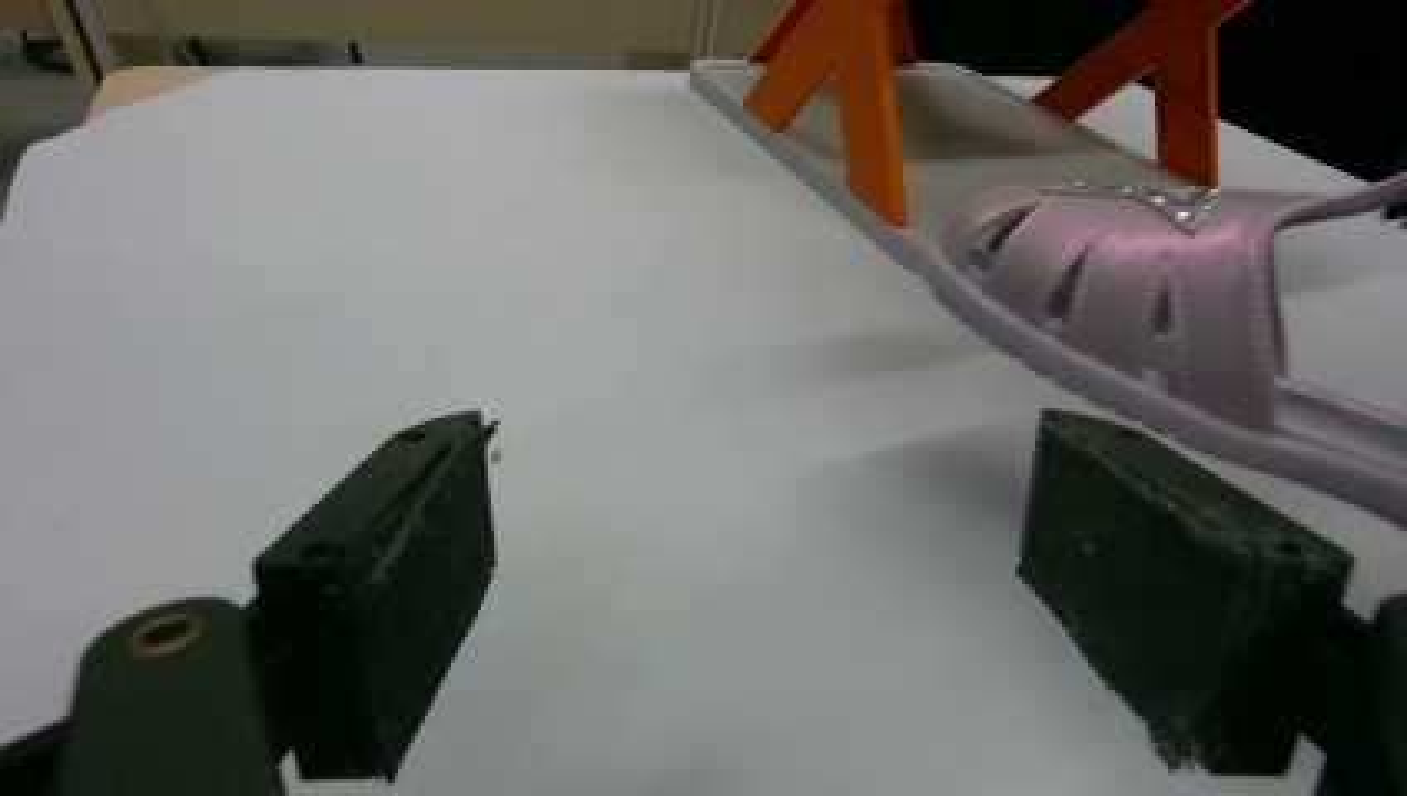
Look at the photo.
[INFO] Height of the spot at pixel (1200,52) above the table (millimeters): 75
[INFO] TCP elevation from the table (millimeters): 72
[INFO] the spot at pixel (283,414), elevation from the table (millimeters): 0
